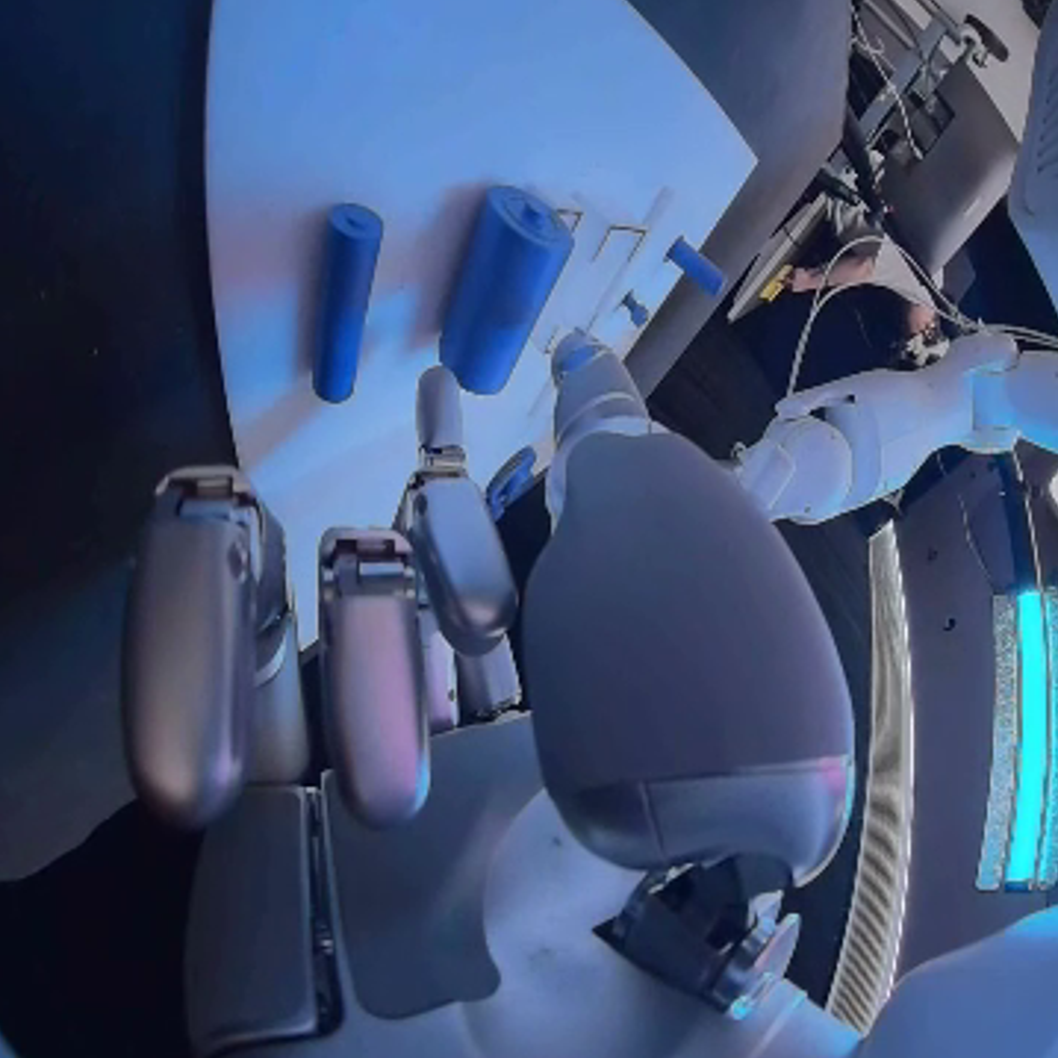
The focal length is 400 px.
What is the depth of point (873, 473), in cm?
29.5
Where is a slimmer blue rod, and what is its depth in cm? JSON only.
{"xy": [346, 302], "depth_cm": 9.4}
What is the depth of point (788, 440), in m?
0.316
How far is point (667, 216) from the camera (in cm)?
21.3
